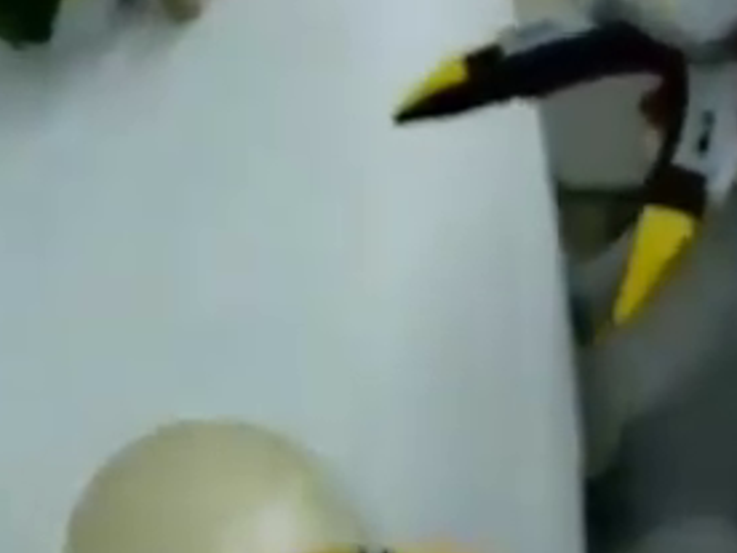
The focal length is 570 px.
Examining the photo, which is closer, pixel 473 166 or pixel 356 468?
pixel 356 468

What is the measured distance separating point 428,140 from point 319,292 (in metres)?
0.19

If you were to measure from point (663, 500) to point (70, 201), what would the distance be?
0.55 m

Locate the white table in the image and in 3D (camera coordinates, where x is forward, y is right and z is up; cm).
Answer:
[142,265], at (44.7, -18.7, 1.0)

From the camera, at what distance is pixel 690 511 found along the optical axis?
0.935 ft

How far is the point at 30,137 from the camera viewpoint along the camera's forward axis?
0.56m

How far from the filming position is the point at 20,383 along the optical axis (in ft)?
1.27

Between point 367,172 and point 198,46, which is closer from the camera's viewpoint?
point 367,172

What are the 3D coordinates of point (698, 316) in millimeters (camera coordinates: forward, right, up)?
(324, 214, -23)

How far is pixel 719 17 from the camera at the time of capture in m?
0.20

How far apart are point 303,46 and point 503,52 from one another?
390 mm

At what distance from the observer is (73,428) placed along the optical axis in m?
0.37

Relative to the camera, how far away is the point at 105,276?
44.3 cm

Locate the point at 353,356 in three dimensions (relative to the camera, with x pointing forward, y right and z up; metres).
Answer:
(0.397, -0.010, -0.056)

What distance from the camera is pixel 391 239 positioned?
0.46m

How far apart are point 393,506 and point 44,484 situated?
251 mm

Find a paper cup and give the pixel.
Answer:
[214,546]

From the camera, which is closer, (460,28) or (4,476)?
(4,476)

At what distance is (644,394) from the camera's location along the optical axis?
1.129 feet
